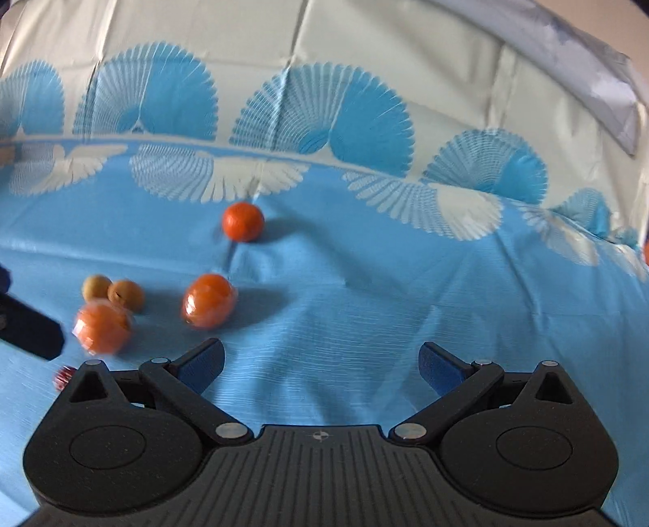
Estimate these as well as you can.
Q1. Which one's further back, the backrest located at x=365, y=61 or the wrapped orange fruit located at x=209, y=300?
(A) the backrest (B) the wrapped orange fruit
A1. A

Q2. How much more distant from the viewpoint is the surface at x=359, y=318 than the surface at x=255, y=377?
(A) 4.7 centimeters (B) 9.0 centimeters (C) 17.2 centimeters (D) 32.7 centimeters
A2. A

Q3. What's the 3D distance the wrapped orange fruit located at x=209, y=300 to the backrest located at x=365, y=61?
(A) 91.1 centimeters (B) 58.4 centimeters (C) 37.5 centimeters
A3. C

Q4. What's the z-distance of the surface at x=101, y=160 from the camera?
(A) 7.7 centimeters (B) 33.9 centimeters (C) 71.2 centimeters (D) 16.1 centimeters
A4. B

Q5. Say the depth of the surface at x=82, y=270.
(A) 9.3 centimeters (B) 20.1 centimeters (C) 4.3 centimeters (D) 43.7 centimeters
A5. B

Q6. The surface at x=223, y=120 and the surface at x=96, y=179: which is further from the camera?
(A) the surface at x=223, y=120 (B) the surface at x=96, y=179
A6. A

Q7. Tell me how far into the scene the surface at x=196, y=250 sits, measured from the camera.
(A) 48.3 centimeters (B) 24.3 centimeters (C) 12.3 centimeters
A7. B

